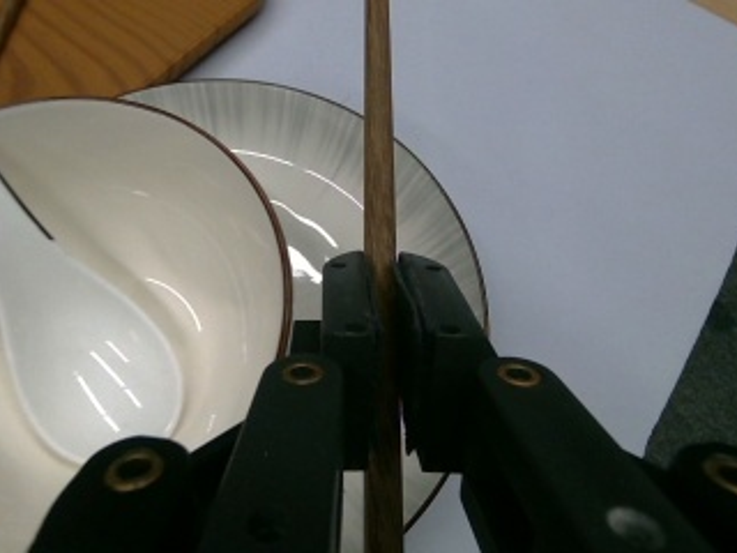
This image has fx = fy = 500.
Seen from the camera, which is farther off, the spot at pixel <3, 137> or the spot at pixel <708, 263>?

The spot at pixel <708, 263>.

How far is it from the spot at pixel <579, 183> over to the spot at pixel <81, 201>?

202mm.

What's the as-the-crow-flies distance from the spot at pixel <719, 422> to the spot at pixel <3, 137>?

1086mm.

Which one's nearer, the spot at pixel <719, 422> or the spot at pixel <579, 183>?

The spot at pixel <579, 183>.

Hey, which is nearer the camera, the spot at pixel <201, 344> or the spot at pixel <139, 153>?

The spot at pixel <139, 153>.

the depth at the spot at pixel <81, 201>?

146mm.

